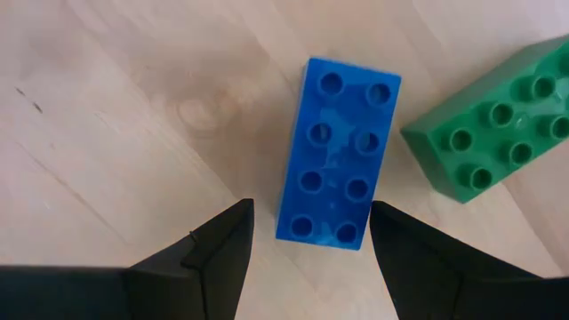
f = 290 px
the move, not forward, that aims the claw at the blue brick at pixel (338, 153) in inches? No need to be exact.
0 inches right / 1 inch up

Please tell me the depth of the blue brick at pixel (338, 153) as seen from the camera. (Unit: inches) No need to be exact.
4 inches

